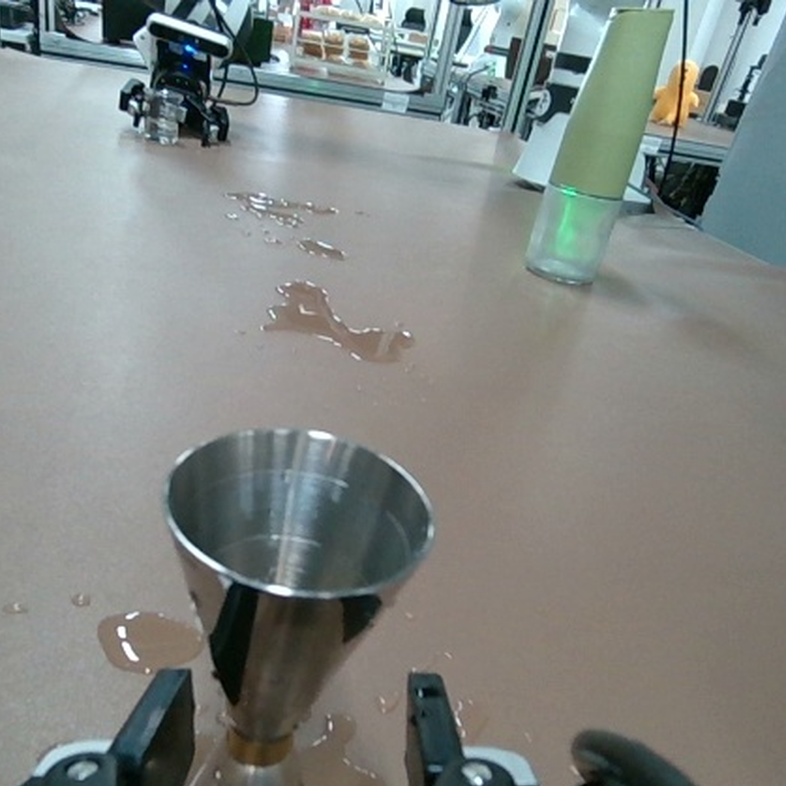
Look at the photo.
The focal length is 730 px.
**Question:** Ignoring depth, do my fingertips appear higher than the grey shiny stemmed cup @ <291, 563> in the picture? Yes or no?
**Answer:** no

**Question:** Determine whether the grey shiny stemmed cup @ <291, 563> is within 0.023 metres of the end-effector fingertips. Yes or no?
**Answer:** no

